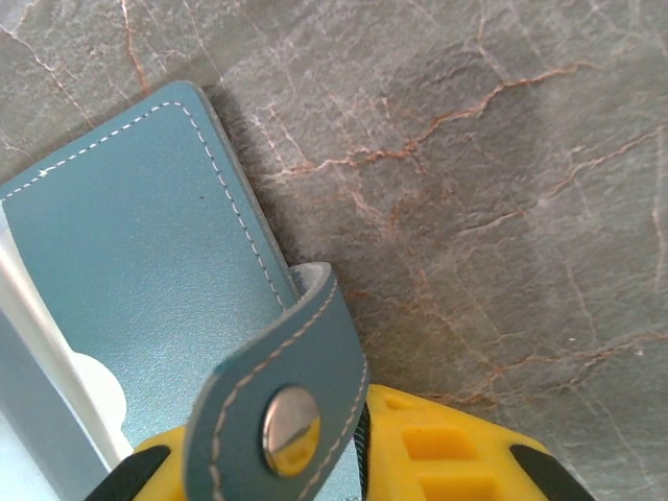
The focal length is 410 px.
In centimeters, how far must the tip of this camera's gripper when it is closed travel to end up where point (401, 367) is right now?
1.7

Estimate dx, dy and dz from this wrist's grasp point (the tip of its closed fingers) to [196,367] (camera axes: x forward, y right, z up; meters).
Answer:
(0.000, -0.033, 0.007)

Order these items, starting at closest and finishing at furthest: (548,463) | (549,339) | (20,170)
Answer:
(548,463), (549,339), (20,170)

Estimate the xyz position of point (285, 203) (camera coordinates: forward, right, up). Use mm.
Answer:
(84, -11, 9)

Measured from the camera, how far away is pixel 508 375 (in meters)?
0.083

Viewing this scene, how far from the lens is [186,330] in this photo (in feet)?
0.299

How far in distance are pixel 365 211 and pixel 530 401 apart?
0.052 m

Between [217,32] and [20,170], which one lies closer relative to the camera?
[217,32]

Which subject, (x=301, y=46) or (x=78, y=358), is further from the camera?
(x=78, y=358)

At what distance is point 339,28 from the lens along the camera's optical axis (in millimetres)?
72

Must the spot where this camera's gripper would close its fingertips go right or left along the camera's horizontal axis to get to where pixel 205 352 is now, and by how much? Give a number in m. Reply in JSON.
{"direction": "left", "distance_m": 0.030}

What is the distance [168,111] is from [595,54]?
75 mm

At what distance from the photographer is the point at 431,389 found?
0.289ft

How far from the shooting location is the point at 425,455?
2.78 inches

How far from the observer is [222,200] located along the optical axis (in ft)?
0.264

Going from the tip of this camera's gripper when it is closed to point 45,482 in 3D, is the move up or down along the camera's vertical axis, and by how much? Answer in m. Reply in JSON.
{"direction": "down", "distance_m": 0.029}

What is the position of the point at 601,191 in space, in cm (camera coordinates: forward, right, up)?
(6.9, 4.5, 0.9)

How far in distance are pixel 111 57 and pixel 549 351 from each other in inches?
4.22

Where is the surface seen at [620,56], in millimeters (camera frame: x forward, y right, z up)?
(63, 44, 30)

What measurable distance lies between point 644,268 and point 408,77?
2.09 inches

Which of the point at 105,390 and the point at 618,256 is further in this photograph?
the point at 105,390

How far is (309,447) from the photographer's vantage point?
0.193 feet

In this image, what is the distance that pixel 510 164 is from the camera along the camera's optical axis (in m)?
0.071

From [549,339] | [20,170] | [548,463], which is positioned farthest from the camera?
[20,170]

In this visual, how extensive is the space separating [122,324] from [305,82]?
68mm

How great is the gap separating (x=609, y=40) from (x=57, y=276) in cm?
11.9

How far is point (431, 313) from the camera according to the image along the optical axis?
0.273 ft
